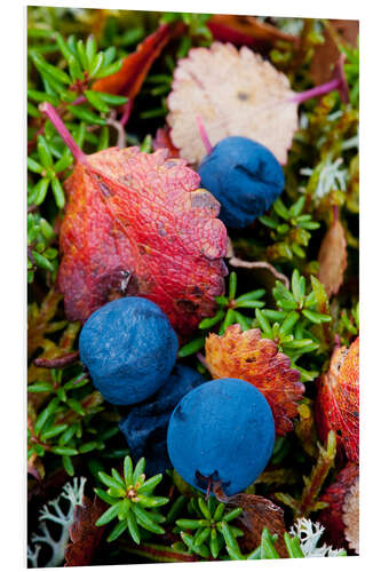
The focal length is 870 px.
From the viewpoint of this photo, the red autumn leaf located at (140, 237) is 86 millimeters away.
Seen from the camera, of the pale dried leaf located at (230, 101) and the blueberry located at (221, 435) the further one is the pale dried leaf.
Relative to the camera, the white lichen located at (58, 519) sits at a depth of 84 millimeters.
